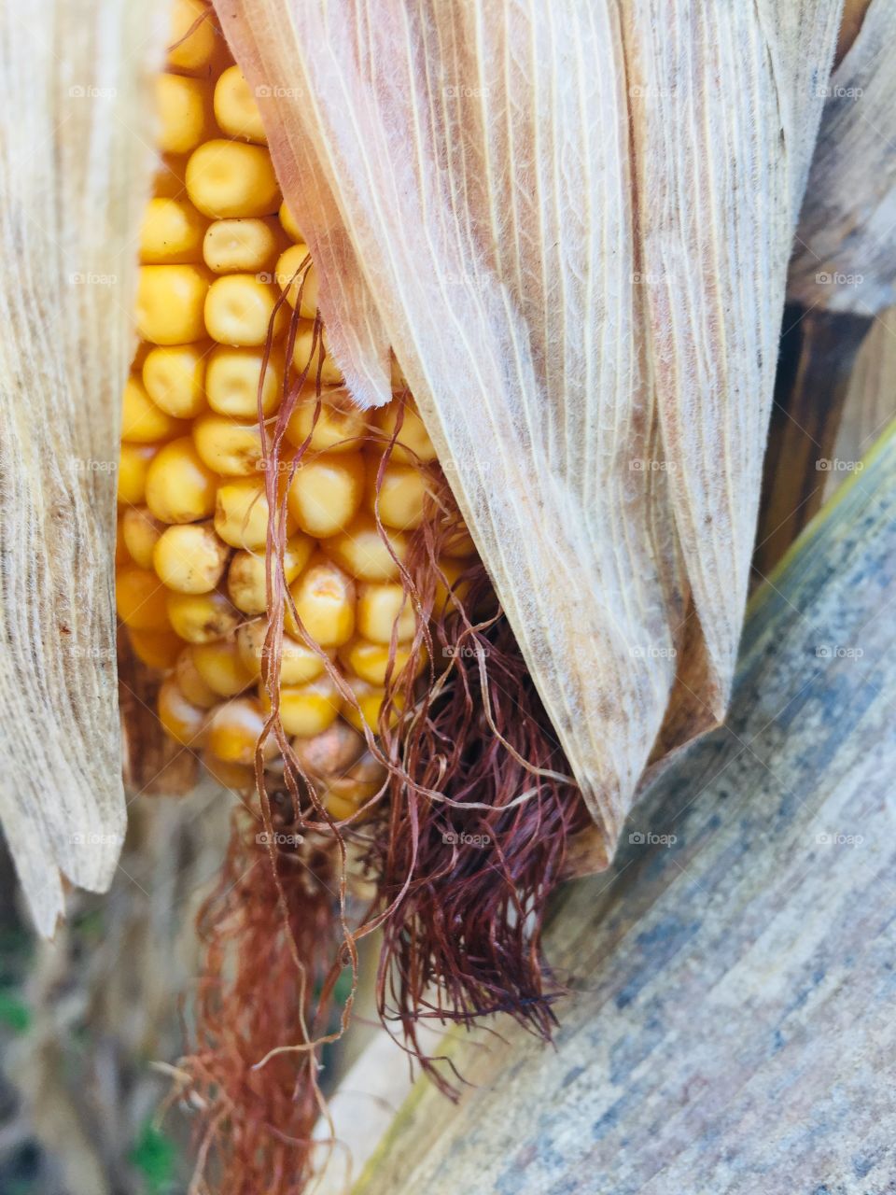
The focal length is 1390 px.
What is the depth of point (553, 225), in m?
0.128
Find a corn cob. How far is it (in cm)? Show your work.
Location: (224, 460)
Edges: (188, 0), (331, 813)
Apparent size = √((331 - 188)² + (813 - 0)²) = 825 px
Physical size ≈ 8.2 cm
Depth = focal length × physical size / apparent size = 1390 × 8.2 / 825 = 13.8 cm
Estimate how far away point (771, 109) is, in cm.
13.5
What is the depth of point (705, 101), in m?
0.130
